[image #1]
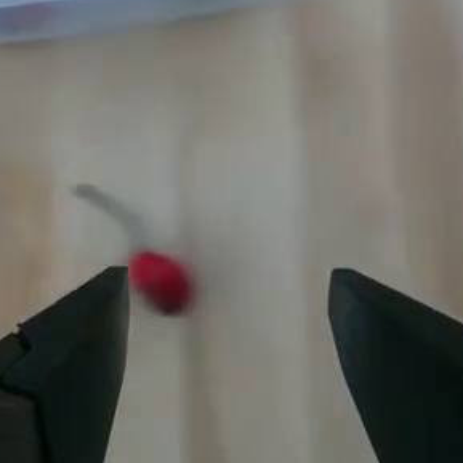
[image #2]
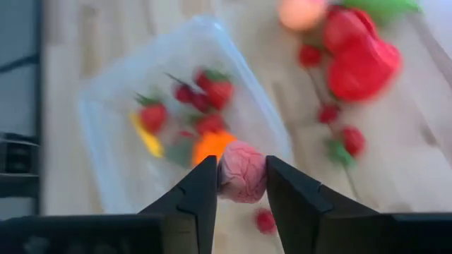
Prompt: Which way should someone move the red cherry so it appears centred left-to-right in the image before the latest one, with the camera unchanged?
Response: Right

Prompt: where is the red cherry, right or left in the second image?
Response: Right

